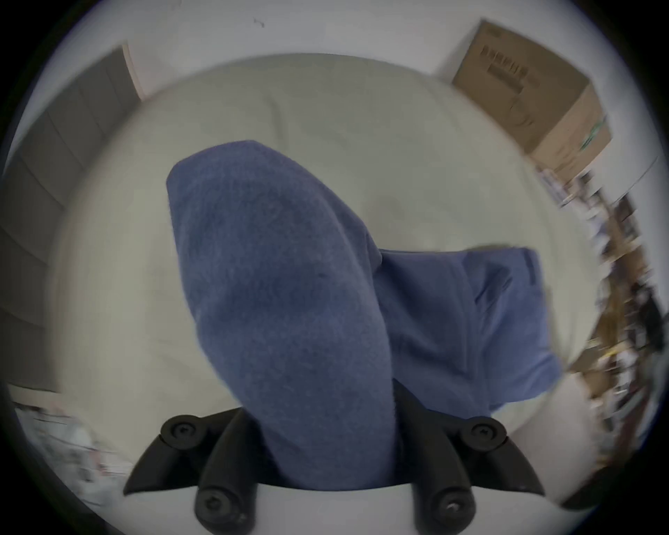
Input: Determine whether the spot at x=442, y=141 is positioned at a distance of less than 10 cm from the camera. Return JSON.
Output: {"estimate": false}
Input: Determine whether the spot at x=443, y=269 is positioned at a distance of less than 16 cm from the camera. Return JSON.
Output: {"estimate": false}
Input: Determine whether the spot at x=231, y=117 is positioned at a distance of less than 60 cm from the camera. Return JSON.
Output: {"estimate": true}
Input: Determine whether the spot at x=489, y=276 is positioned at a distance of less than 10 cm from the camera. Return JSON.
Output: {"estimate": false}
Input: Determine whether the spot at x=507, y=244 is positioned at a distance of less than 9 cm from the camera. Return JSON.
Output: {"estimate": false}
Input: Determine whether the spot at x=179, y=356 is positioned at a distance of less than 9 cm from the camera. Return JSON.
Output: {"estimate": false}
